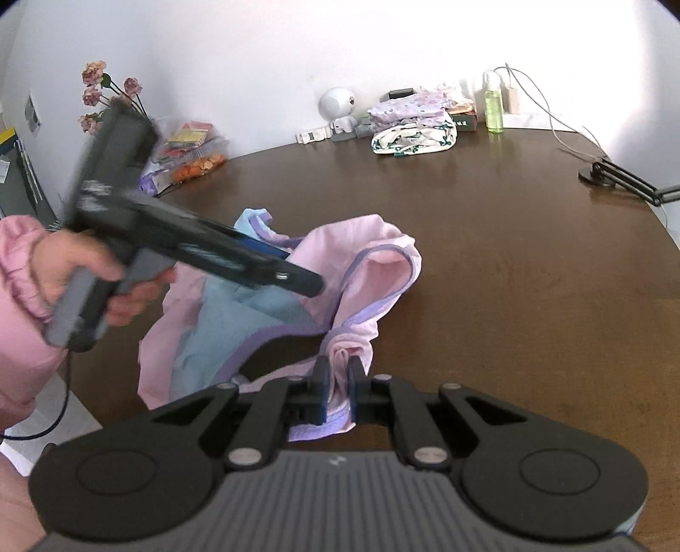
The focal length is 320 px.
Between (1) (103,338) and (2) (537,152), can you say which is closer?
(1) (103,338)

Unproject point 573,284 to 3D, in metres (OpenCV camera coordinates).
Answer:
(0.192, -0.002, 0.209)

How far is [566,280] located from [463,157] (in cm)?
31.8

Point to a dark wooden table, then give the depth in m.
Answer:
(531, 263), 0.241 m

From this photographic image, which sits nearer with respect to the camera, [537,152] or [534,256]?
[534,256]

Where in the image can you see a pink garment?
(361,254)

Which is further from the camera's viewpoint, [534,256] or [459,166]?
[459,166]

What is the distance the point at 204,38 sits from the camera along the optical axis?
67.5 centimetres

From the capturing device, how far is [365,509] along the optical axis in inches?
1.64

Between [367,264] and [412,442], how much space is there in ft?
0.444

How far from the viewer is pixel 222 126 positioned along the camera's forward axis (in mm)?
889

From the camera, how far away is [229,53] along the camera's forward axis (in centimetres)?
70.0

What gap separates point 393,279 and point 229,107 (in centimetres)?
93.4

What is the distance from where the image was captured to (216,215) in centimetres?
53.7

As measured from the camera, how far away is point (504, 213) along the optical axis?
308 millimetres

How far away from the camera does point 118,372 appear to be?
0.277 metres

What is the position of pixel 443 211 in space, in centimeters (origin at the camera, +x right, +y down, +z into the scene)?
(11.8, -8.6, 34.1)

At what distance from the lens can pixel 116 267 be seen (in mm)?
163

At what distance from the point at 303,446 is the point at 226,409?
10.5 cm
